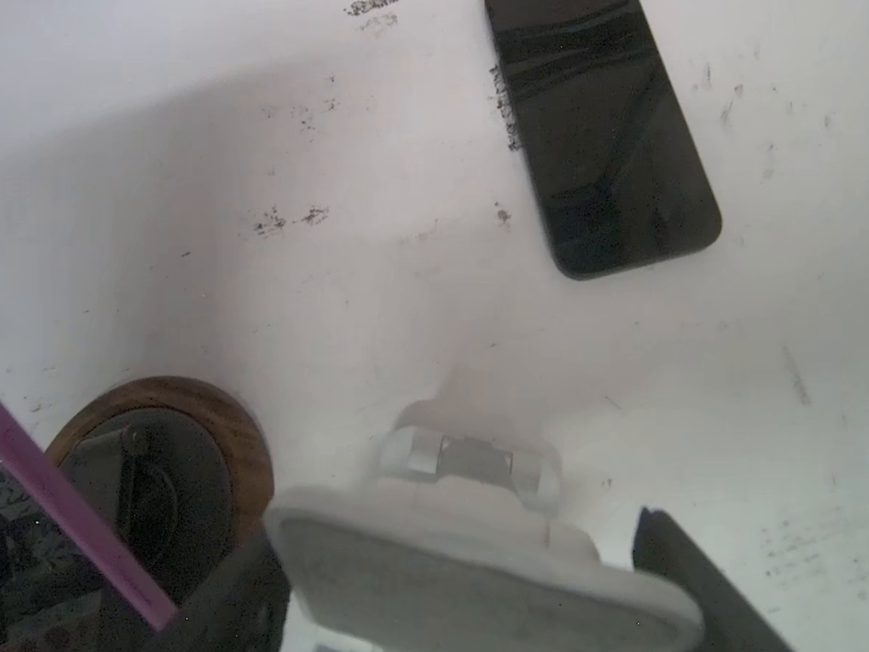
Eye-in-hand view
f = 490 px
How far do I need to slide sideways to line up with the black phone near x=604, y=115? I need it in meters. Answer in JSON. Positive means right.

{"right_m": 0.064}

